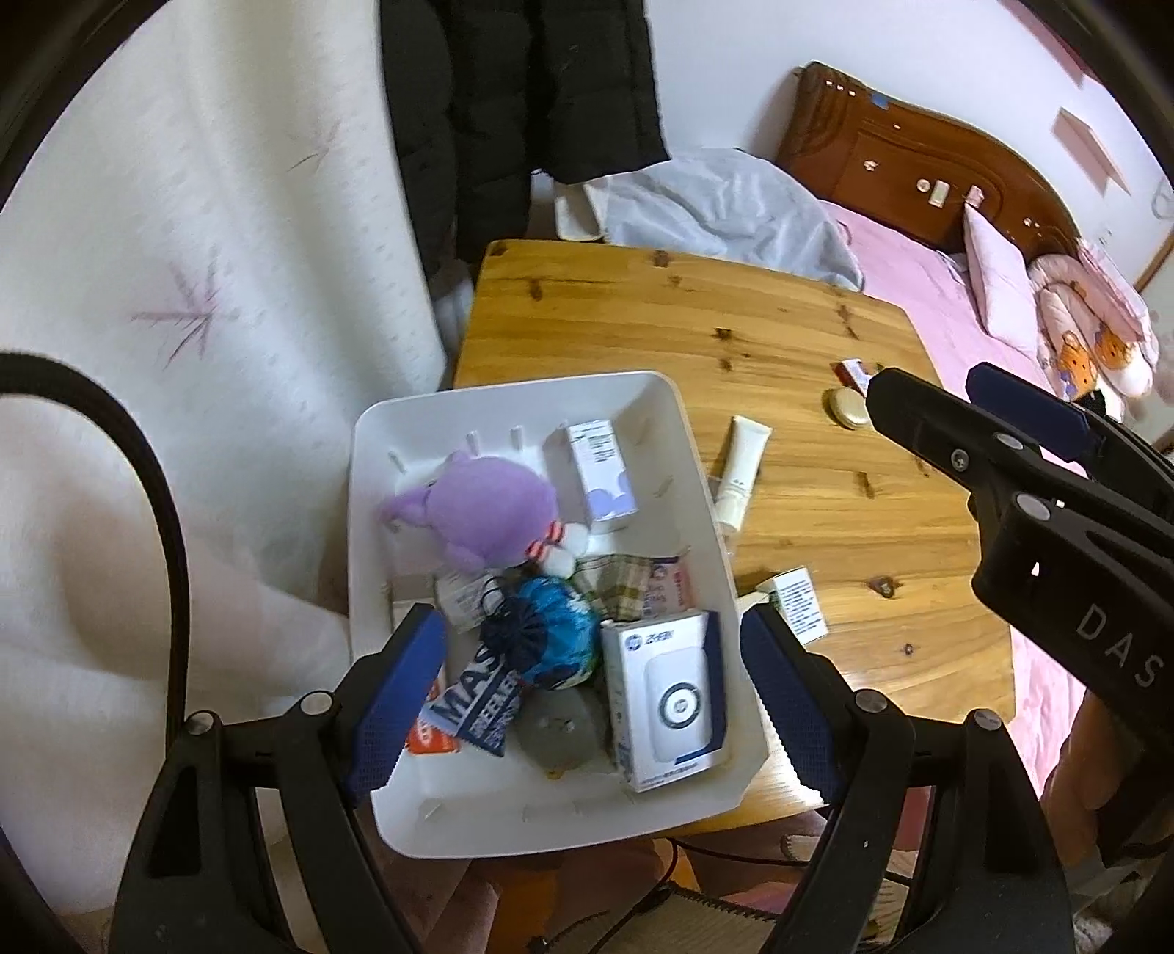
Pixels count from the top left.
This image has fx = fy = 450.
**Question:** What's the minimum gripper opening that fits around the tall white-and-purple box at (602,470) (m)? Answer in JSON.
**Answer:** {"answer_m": 0.037}

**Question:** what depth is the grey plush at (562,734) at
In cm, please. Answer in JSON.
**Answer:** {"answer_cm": 26.5}

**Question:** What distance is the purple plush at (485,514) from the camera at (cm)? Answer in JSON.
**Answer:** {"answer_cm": 30.4}

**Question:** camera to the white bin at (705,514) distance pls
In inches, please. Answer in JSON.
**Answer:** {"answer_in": 11.5}

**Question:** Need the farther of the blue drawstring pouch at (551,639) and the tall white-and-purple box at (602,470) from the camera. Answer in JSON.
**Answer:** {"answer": "tall white-and-purple box"}

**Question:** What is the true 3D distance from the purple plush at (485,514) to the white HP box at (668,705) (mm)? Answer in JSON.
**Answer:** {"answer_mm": 174}

